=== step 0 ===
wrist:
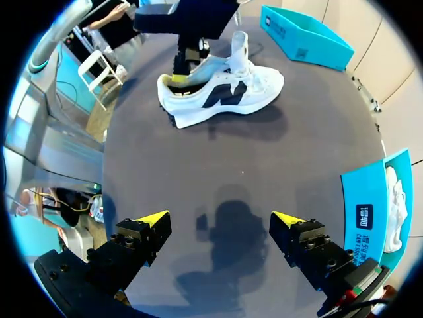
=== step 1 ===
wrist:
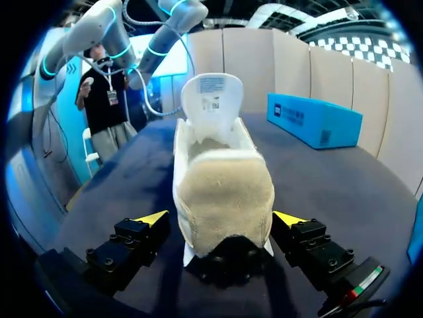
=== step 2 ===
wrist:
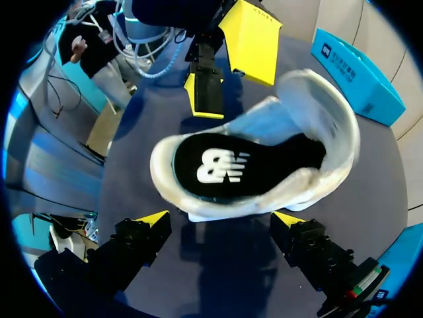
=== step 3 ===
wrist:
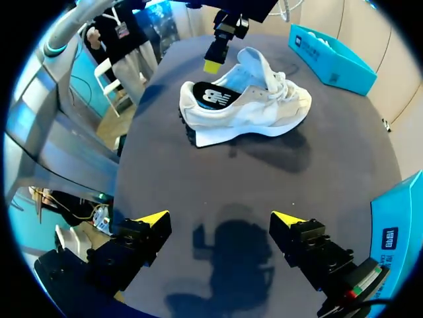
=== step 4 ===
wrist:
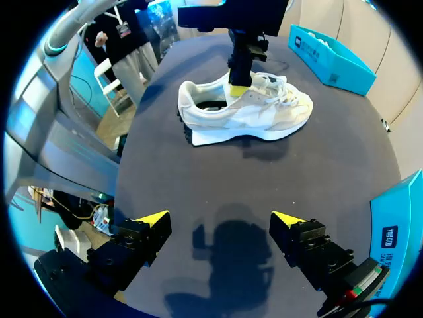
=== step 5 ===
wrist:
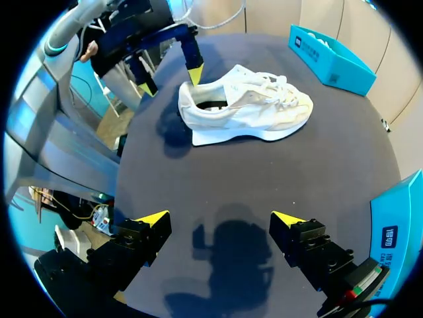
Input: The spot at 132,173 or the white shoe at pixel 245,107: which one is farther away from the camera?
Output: spot at 132,173
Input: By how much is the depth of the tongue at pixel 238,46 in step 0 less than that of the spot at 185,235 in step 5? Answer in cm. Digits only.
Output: 5.7
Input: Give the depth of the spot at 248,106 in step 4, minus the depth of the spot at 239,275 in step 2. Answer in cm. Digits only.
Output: 5.5
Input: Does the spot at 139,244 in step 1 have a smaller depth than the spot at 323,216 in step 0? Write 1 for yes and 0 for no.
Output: 1
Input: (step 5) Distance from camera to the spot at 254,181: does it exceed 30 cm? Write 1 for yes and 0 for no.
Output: 0
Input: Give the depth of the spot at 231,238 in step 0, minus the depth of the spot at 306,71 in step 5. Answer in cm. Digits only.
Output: -12.6
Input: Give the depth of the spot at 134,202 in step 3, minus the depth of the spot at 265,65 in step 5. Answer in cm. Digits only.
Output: -13.1
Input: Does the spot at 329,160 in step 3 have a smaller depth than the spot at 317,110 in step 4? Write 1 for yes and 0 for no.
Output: 1
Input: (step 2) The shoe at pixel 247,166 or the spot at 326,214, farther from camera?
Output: spot at 326,214
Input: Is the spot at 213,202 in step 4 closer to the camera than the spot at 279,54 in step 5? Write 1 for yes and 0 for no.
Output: 1
